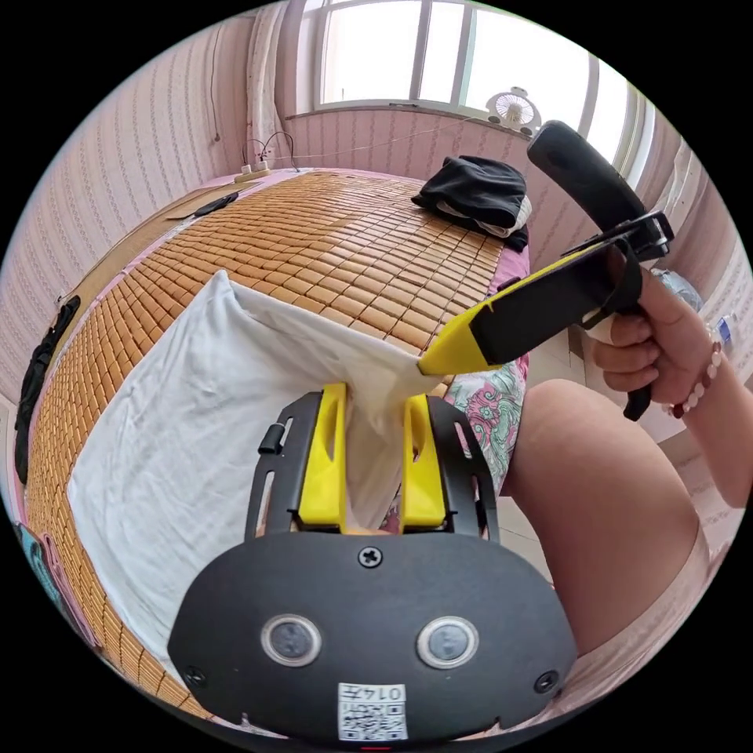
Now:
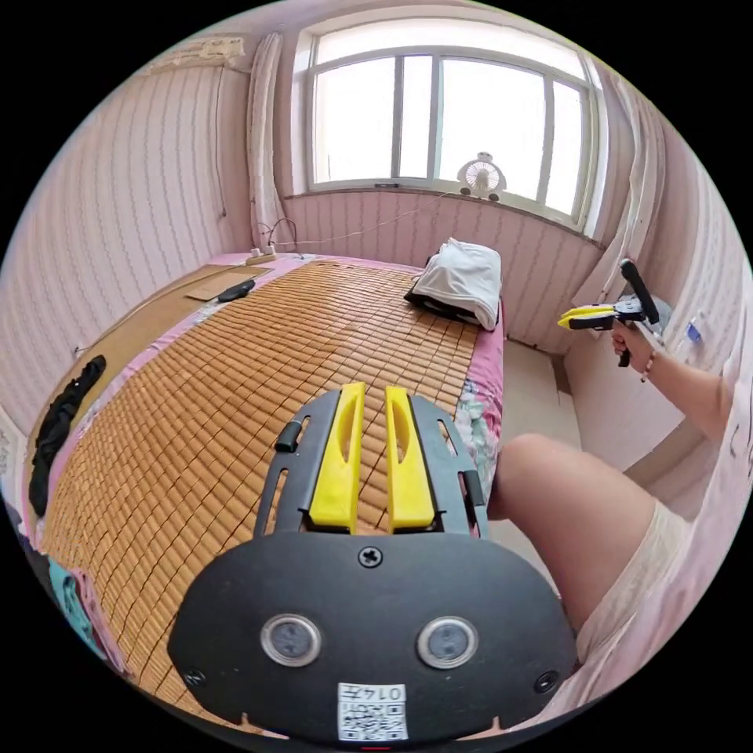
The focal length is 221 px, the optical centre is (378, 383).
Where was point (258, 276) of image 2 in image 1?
[244, 189]
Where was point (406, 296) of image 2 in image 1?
[414, 199]
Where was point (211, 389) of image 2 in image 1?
[157, 300]
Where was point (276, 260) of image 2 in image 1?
[268, 175]
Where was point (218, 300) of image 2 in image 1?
[195, 216]
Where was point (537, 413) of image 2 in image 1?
[547, 370]
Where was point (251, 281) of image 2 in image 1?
[235, 194]
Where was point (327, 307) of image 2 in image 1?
[314, 206]
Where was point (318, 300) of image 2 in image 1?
[305, 201]
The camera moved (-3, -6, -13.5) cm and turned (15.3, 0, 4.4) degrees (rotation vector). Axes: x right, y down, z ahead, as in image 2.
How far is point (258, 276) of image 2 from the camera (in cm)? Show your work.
In image 1: (244, 189)
Lens distortion: too large to triangulate
Estimated depth ≈ 96.6 cm
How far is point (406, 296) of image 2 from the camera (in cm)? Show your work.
In image 1: (414, 199)
Lens distortion: too large to triangulate
Estimated depth ≈ 68.5 cm
